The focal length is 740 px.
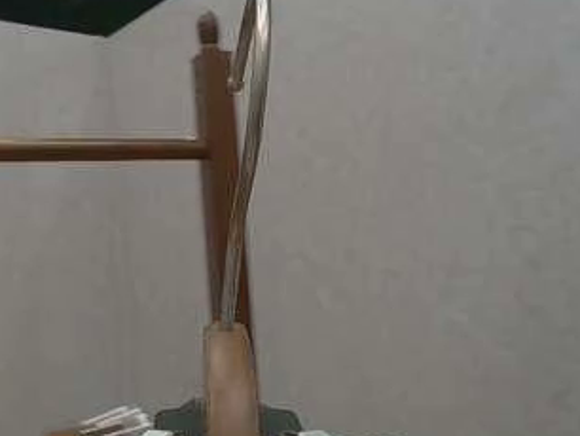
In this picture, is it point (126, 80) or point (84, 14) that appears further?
point (84, 14)

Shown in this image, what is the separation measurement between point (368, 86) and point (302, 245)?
41.9 cm

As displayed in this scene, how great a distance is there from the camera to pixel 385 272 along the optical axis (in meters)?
1.706

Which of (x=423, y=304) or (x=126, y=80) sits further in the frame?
(x=126, y=80)

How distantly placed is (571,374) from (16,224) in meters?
1.801

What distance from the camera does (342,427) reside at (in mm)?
1779

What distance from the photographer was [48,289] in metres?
2.503

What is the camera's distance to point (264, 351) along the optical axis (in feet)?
6.430

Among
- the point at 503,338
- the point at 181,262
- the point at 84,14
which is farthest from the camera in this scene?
the point at 84,14

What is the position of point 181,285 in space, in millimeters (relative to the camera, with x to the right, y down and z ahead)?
(-359, 220, 2409)

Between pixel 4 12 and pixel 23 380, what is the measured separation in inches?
179.37

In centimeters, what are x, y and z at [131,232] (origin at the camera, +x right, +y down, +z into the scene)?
(-57.0, 5.0, 262.4)

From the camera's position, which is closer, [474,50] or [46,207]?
[474,50]

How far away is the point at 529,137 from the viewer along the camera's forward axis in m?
1.486

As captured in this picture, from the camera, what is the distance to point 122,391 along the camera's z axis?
2641mm

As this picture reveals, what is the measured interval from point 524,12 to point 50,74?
1719 millimetres

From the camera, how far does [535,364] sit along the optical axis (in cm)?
146.8

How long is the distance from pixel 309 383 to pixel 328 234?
0.377 meters

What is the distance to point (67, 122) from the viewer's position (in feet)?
8.646

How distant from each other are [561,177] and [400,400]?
0.586 m

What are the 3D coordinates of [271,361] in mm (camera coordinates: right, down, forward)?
(-49, 374, 1938)

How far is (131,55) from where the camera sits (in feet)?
8.613

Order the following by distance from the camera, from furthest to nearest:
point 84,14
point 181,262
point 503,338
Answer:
1. point 84,14
2. point 181,262
3. point 503,338
